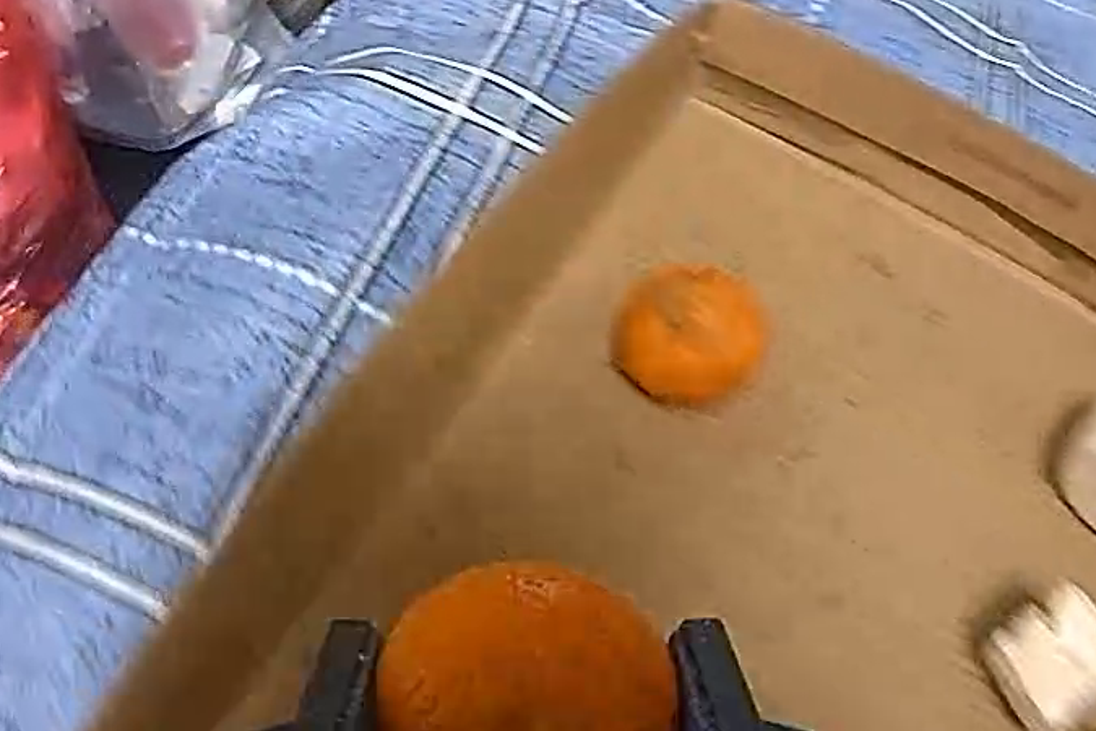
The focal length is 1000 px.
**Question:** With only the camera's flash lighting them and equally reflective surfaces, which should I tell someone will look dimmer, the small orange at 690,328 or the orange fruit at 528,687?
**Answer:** The small orange.

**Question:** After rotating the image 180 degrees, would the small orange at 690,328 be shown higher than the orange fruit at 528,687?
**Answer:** No.

